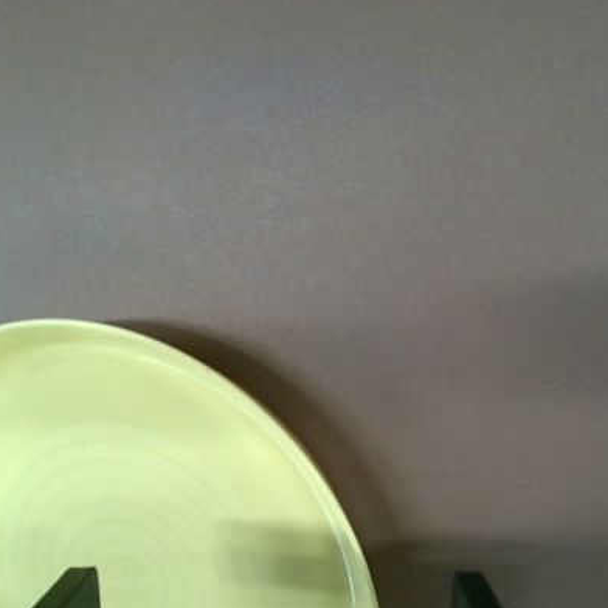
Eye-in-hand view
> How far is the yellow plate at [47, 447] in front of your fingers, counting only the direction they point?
Roughly 35 millimeters.
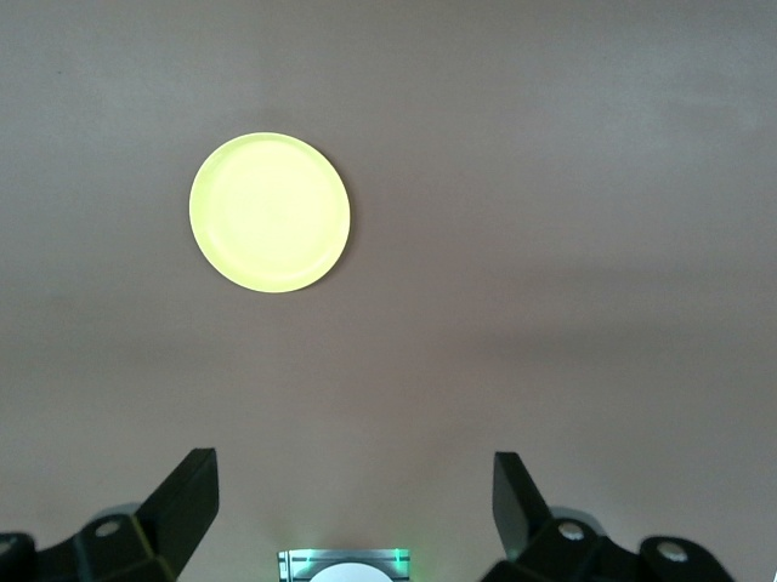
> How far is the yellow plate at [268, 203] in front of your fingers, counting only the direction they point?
Roughly 409 millimeters.
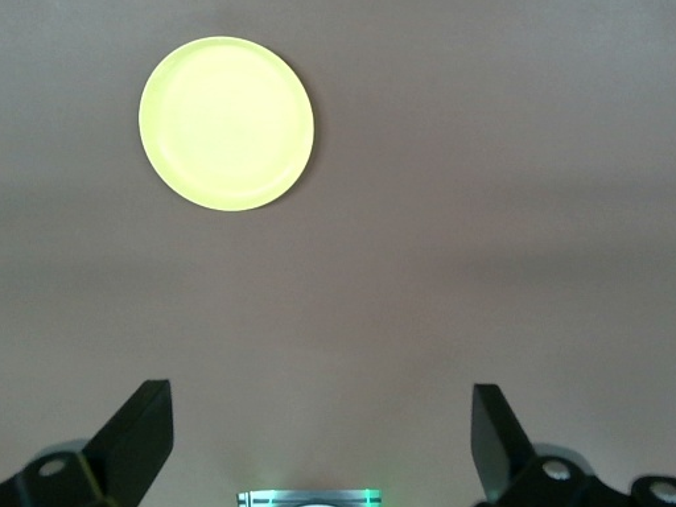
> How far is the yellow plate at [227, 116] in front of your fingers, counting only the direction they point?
Roughly 409 millimeters.
